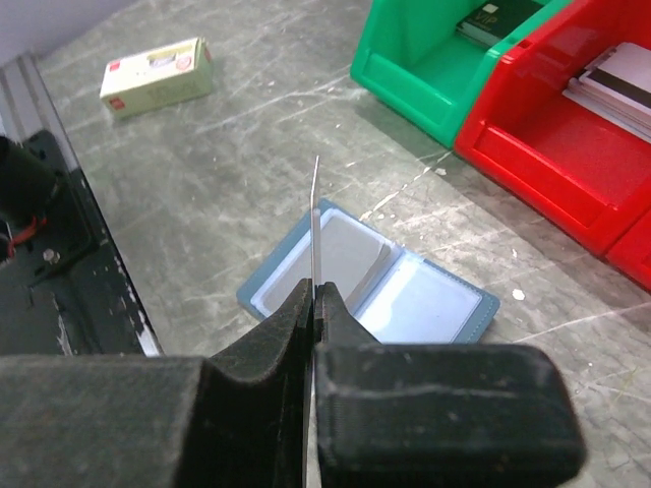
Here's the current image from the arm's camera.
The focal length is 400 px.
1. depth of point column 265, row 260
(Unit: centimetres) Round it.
Approximately 31 cm.
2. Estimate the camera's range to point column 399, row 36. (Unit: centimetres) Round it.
It's roughly 34 cm from the lens.
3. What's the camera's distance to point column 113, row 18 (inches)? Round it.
About 22 in.
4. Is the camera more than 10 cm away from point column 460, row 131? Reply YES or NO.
YES.
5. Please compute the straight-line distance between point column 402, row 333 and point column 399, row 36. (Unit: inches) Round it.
10 in or so.
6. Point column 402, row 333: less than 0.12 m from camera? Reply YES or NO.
NO.
